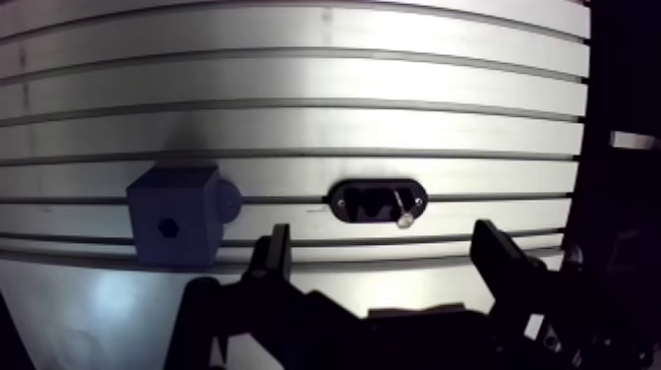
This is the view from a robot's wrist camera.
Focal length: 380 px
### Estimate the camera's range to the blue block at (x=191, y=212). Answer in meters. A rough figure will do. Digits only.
0.31

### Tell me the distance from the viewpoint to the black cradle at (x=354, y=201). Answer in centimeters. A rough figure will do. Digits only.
38

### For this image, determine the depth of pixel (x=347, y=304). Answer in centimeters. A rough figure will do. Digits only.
42

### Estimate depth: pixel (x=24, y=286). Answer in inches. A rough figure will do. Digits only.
15

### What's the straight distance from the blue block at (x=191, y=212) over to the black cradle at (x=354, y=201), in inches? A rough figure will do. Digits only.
6

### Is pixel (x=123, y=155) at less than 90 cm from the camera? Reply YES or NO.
YES

